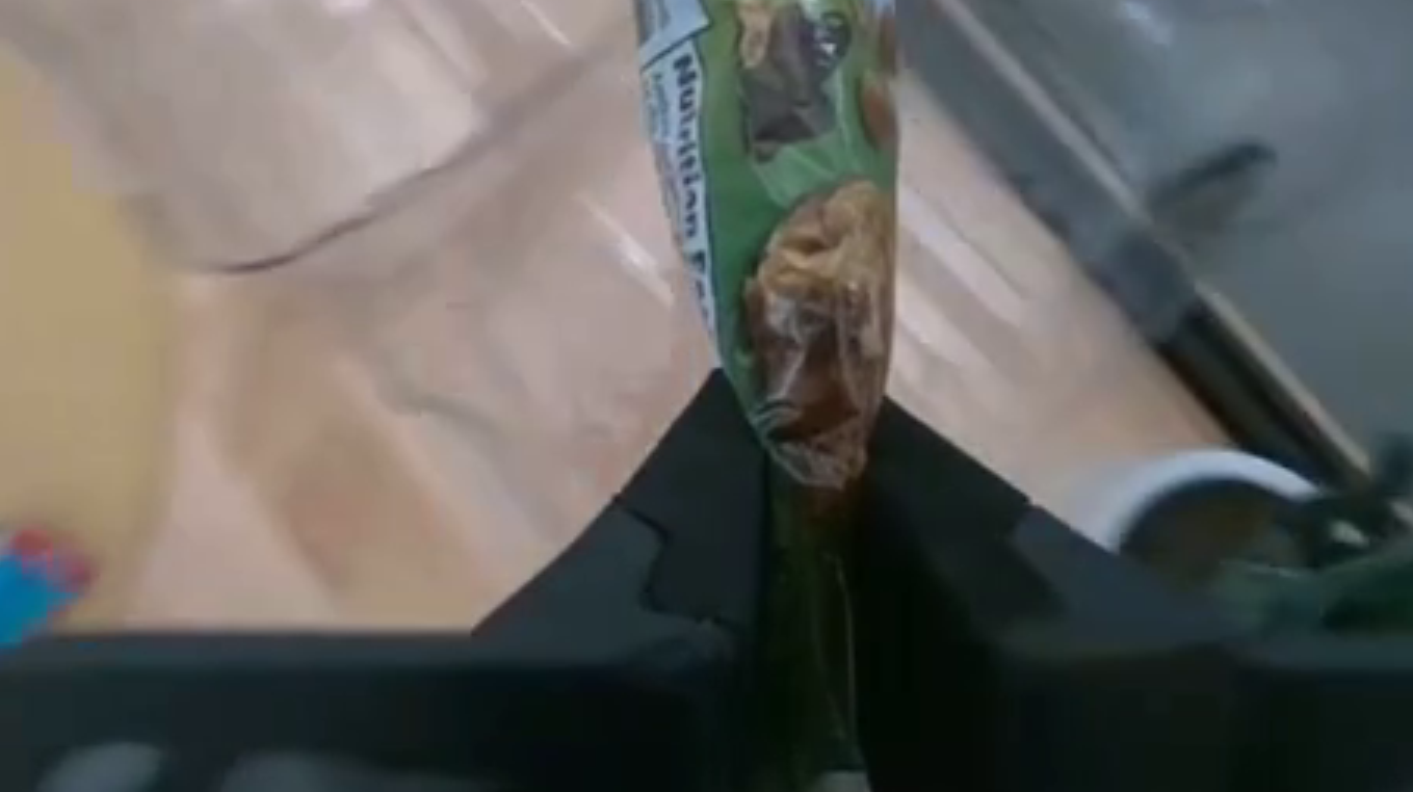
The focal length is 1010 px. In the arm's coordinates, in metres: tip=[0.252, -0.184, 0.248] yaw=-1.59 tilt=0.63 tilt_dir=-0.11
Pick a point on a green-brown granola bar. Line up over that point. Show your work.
Green-brown granola bar: at (784, 132)
Where the gripper would land: (761, 425)
Offset right in the picture ~ -0.003 m
Offset up in the picture ~ 0.022 m
Picture right, in the arm's axes = (cos(yaw), sin(yaw)) = (cos(-1.59), sin(-1.59)) = (-0.019, -1.000)
Picture up, in the arm's axes = (-sin(yaw), cos(yaw)) = (1.000, -0.019)
Move = offset right * picture right + offset up * picture up = -0.003 * (-0.019, -1.000) + 0.022 * (1.000, -0.019) = (0.022, 0.003) m
New position = tip + move = (0.252, -0.184) + (0.022, 0.003) = (0.274, -0.181) m
Distance to move = sqrt(0.022**2 + 0.003**2) = 0.022 m
Lined up before moving (within 0.02 m)? 0.022 >= 0.02, so no
